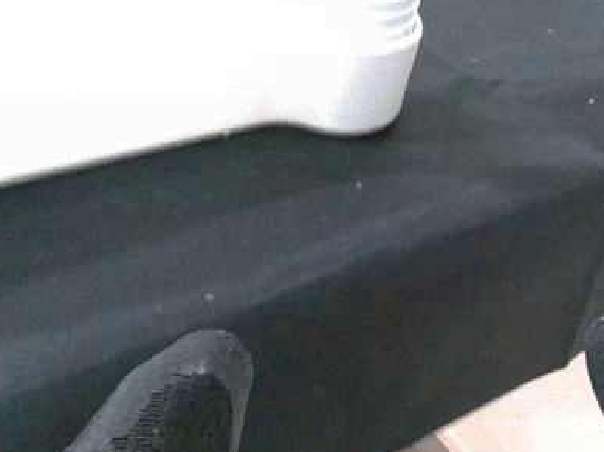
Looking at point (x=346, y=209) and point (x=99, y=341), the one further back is point (x=346, y=209).
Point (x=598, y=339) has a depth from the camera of 3.6 inches.
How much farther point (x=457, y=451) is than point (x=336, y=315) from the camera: 24.9 inches.
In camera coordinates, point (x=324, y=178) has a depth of 10.0 inches.
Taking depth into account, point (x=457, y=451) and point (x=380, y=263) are 28.7 inches apart.
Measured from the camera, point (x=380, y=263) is 8.8 inches away.
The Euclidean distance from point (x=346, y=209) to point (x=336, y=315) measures 1.6 inches.
